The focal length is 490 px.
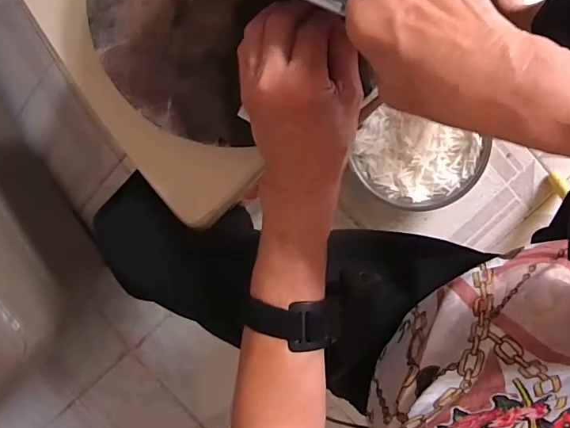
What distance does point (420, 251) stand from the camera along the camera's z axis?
0.476 metres

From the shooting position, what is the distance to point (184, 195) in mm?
448

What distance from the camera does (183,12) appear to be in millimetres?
369

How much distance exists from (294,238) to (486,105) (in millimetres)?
165

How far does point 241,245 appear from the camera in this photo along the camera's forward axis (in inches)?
17.52

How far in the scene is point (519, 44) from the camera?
196 mm

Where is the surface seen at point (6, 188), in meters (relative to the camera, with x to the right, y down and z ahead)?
(-0.584, -0.031, 0.901)

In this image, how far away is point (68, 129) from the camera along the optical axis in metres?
1.104

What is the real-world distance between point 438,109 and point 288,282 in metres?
0.166

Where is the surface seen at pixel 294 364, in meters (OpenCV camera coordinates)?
(0.005, 0.106, 0.331)

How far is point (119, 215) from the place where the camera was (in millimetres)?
467

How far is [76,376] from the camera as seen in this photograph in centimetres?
120.9

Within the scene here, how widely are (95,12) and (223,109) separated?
0.164 metres

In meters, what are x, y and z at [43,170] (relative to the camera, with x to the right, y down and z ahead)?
(-0.557, -0.082, 1.019)

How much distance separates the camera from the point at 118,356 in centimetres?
113.8
